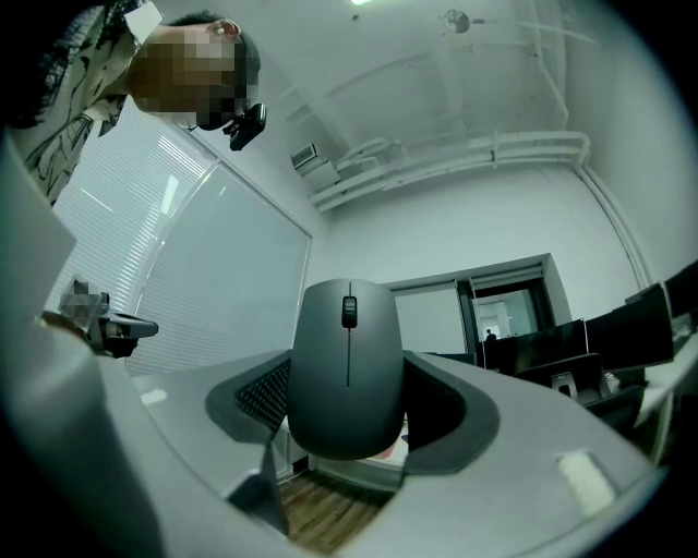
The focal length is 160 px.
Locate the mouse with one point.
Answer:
(348, 365)

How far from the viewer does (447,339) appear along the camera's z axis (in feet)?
3.724

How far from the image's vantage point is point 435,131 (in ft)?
4.747

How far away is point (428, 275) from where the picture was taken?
1273 mm

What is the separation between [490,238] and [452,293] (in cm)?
57.7

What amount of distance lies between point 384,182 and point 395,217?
38.6 centimetres

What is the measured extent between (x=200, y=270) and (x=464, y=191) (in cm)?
233.7

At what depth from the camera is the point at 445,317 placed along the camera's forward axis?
1208 mm

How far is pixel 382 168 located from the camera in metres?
1.417

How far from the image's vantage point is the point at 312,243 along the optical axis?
178.6 centimetres

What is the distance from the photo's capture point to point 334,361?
9.0cm

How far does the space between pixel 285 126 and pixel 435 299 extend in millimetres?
2597

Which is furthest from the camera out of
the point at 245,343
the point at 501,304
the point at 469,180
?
the point at 469,180

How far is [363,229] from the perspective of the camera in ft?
6.036

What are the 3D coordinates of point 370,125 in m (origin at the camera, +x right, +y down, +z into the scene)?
(0.257, -1.828, 1.594)

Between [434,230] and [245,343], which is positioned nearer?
[245,343]

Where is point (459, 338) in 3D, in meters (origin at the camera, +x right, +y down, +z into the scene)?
(0.857, 0.490, 1.092)

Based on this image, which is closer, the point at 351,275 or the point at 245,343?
the point at 245,343
